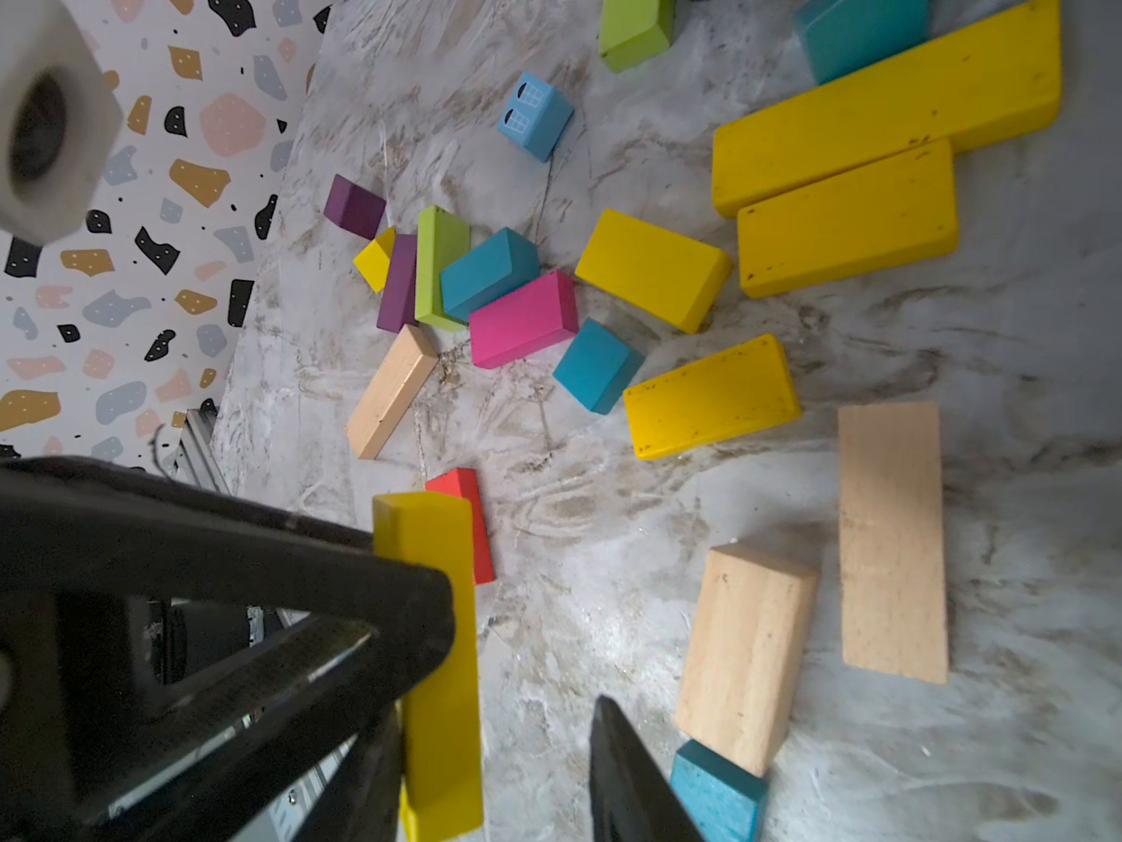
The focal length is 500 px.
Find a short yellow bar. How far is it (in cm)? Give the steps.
Position in the image: (727, 396)
Opposite edges: (697, 361), (721, 440)
Span in the image = √((721 − 697)² + (440 − 361)²) = 83 px
True span ≈ 2.9 cm
Distance from the camera = focal length × true span / span in the image = 500 × 2.9 / 83 = 17.5 cm
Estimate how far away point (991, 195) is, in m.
0.148
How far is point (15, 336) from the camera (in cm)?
49.8
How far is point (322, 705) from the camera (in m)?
0.080
